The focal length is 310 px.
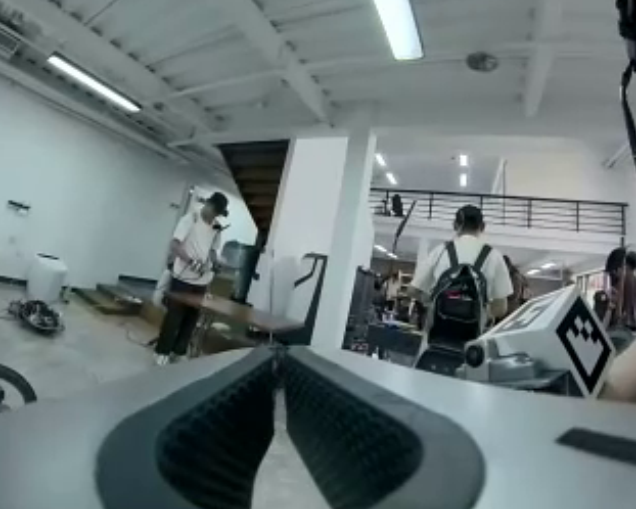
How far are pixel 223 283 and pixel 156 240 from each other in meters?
1.772

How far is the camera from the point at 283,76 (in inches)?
93.50

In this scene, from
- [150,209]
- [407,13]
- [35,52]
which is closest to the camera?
[407,13]

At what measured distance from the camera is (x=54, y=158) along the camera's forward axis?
10.661 ft

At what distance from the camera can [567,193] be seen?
6.455 metres

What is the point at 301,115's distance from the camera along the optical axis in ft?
10.730

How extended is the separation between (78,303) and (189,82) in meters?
3.292

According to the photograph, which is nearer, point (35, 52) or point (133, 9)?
point (133, 9)

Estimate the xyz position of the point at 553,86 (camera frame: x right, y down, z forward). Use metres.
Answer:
(2.059, -1.326, 2.090)

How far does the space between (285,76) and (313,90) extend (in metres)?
0.446

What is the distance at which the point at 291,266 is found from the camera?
368.6 cm

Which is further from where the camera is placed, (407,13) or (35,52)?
(35,52)

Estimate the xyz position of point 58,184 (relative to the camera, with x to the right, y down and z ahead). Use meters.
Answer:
(-3.639, -0.858, 3.390)

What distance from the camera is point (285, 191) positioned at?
3.565m

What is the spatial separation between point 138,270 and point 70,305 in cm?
167.0

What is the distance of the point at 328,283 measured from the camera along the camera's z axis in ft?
9.509

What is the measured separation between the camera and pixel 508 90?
2.305 m

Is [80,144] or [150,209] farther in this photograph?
[150,209]

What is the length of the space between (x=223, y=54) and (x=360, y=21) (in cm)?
135.9

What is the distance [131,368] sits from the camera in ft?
7.817

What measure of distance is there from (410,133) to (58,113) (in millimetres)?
4615

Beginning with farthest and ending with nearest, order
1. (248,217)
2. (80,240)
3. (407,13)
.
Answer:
1. (248,217)
2. (80,240)
3. (407,13)

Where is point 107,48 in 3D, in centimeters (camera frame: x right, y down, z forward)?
(-215.8, -207.6, 228.5)
